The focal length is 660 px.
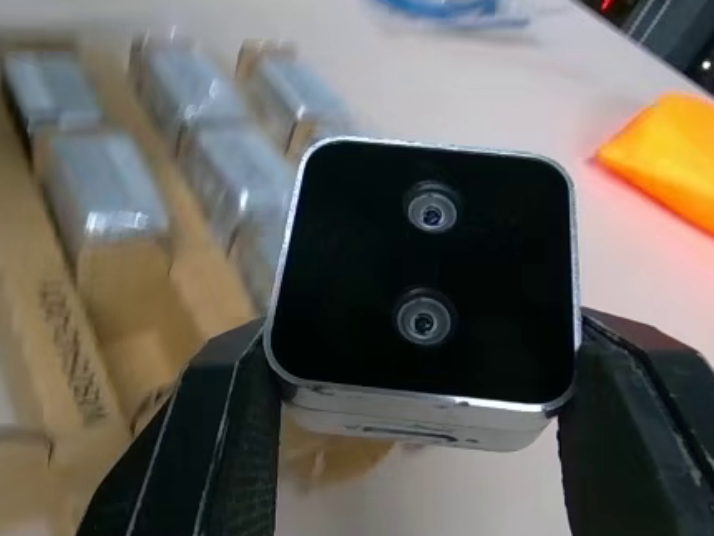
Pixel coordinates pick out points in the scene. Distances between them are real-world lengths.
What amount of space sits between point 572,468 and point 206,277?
0.13m

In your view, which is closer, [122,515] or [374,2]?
[122,515]

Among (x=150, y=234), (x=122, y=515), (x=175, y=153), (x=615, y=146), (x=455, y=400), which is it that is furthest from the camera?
(x=615, y=146)

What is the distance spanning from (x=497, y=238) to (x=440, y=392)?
2.5cm

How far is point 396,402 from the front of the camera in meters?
0.09

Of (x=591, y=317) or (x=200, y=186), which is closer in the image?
(x=591, y=317)

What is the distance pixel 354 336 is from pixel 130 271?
11.4 cm

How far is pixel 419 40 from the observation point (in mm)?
451

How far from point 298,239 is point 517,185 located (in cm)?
3.4

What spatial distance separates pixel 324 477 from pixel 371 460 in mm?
15

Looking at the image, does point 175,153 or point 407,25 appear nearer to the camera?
point 175,153

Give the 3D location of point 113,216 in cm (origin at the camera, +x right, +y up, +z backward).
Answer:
(-6.6, 1.4, -17.8)

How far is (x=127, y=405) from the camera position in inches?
6.64

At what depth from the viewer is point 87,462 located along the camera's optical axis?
0.14 meters

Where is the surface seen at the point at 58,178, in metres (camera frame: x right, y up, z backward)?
(-0.085, 0.026, -0.187)

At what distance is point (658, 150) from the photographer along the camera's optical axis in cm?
39.3

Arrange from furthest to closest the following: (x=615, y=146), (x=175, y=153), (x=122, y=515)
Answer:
(x=615, y=146), (x=175, y=153), (x=122, y=515)

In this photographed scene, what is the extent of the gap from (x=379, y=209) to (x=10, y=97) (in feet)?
0.53

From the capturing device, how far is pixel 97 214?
0.578ft

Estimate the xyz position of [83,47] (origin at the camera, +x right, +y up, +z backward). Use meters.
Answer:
(-0.097, 0.079, -0.233)

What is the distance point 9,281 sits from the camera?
6.68 inches

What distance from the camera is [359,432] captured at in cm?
10.1

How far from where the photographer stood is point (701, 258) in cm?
38.6
